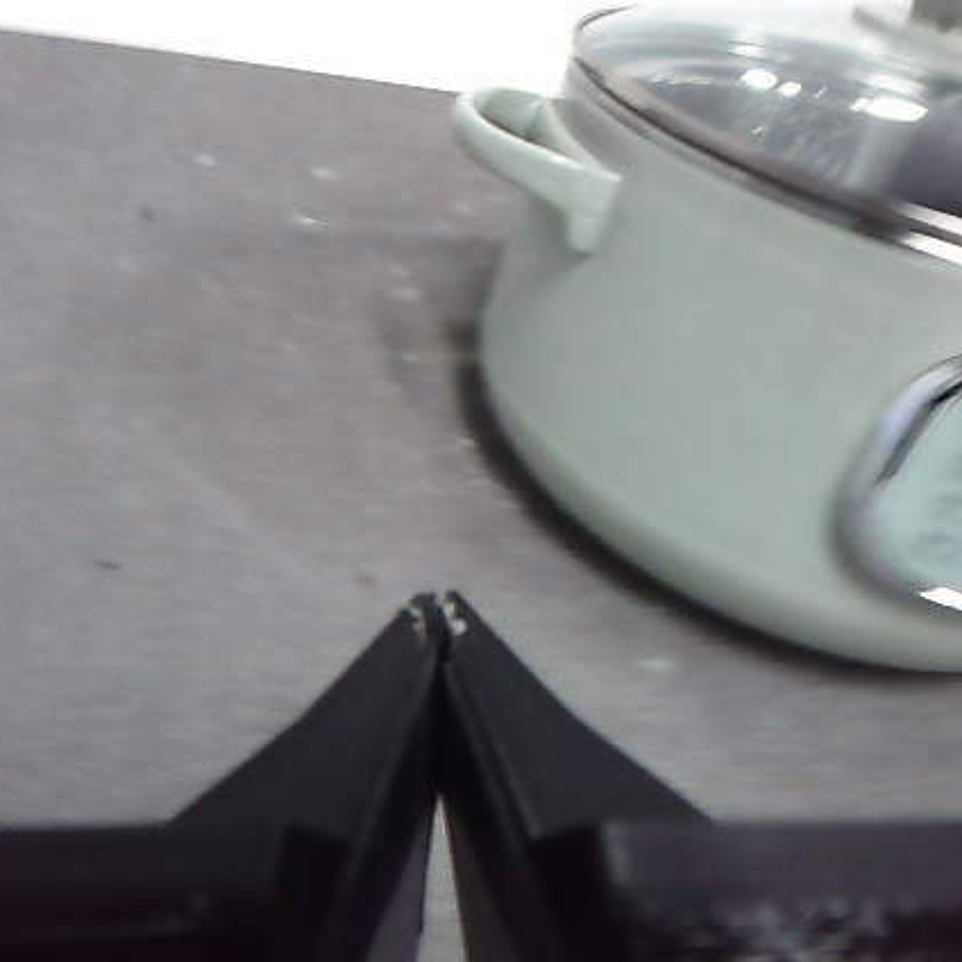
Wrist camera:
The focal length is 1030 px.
[request] By how much should the gripper move forward to bring its tips level with the pot near (x=815, y=325)? A rough figure will do.
[reply] Approximately 13 cm.
[request] Exercise: find the lateral displacement from the fingertips to the pot near (x=815, y=325). A rough figure will do.
[reply] Right: 9 cm.
